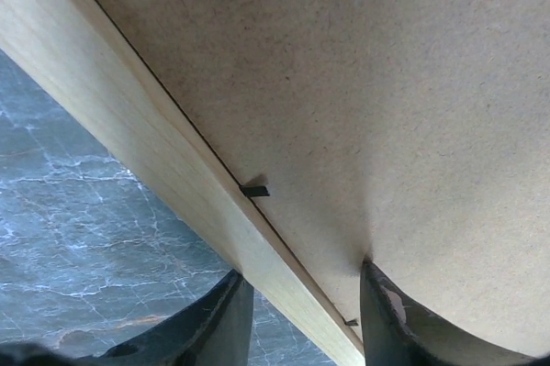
**Compute the distance from the fingertips to the brown backing board located at (463, 132). [mm]**
74 millimeters

**Does the wood strip located at (57, 36) appear on the right-hand side relative to the gripper? Yes or no?**
no

**Please report the distance between the lens and the wood strip located at (57, 36). [mm]**
74 millimeters

